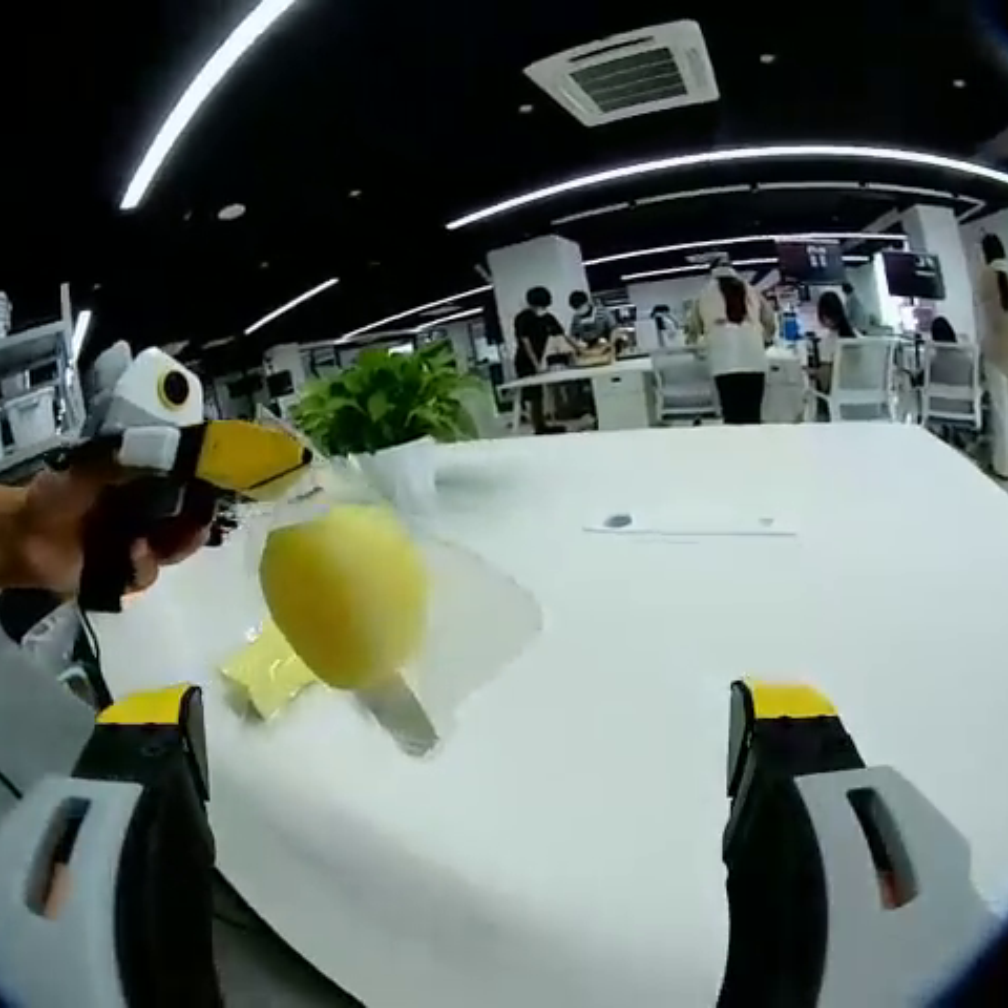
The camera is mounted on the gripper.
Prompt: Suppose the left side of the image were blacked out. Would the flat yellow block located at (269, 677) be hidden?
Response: Yes.

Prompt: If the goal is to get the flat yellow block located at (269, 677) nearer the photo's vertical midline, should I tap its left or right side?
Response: Left.

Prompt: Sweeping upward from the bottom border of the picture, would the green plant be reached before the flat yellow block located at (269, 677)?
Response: No.

